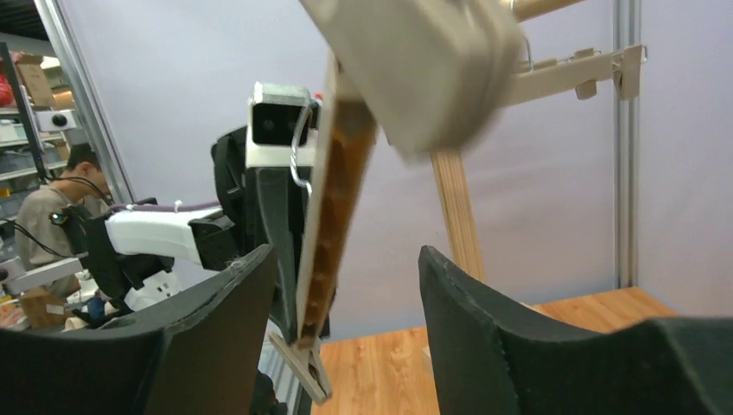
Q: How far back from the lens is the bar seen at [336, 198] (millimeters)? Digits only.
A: 144
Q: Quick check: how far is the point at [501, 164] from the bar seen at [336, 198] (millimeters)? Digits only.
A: 685
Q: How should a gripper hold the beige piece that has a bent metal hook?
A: Firmly by its body, clear of the hook
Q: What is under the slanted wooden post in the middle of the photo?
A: A wood-look surface
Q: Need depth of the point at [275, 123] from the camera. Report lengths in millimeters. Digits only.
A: 271
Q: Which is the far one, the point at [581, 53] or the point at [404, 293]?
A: point at [404, 293]
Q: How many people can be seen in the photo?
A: One
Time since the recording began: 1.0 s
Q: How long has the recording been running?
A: The recording has been running for 1.0 s.
